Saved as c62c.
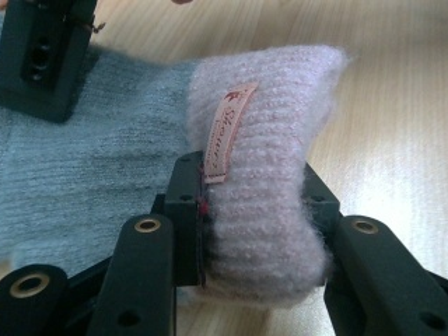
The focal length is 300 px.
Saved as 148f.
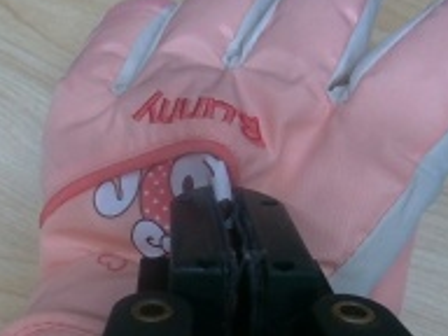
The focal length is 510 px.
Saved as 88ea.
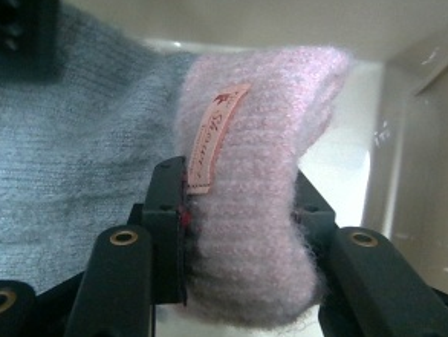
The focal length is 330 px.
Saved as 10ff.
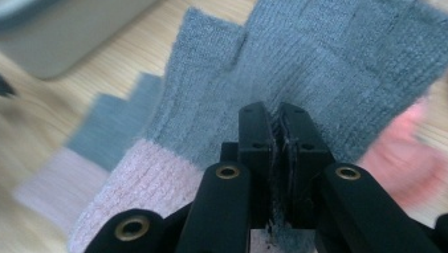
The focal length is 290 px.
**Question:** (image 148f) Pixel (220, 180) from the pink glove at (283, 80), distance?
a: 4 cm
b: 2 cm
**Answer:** a

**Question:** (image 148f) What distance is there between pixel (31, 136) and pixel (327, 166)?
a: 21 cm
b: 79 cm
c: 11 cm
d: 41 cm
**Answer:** c

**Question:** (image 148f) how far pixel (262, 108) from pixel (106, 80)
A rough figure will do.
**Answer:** 5 cm.

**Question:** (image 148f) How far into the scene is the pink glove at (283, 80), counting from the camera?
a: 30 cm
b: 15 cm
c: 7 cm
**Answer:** b

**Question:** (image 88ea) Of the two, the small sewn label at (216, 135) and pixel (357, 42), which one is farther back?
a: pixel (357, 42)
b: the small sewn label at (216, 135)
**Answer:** a

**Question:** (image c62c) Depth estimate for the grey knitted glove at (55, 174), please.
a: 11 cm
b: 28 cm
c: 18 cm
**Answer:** a

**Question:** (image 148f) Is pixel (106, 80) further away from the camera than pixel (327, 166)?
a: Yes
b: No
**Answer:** a

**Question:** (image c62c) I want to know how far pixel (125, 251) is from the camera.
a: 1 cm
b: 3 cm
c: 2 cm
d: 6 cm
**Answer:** d

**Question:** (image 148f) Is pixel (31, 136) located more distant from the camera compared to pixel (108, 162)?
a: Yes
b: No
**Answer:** a

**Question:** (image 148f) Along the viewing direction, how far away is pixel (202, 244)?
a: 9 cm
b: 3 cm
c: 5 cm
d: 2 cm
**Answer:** a

